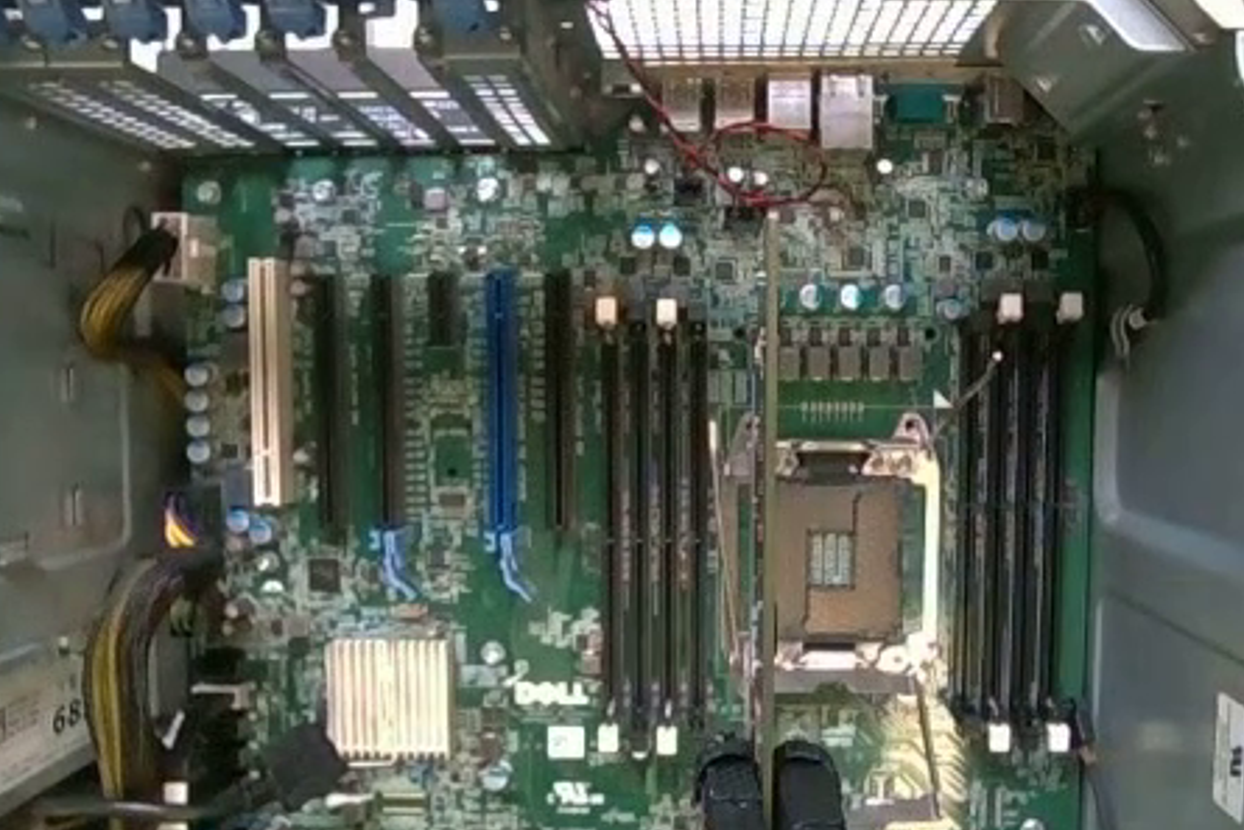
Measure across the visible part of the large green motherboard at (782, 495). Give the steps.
Actual size ≈ 30.6 cm
Opposite edges: (228, 538), (1089, 472)
Apparent size = √((1089 - 228)² + (538 - 472)²) = 864 px
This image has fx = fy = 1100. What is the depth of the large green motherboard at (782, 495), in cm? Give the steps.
Distance = focal length · actual size / apparent size = 1100 · 30.6 / 864 = 39.0 cm
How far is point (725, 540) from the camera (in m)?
0.391
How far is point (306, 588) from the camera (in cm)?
40.0
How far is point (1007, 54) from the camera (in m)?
0.324
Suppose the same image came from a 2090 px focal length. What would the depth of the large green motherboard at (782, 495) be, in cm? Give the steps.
Distance = focal length · actual size / apparent size = 2090 · 30.6 / 864 = 74.0 cm
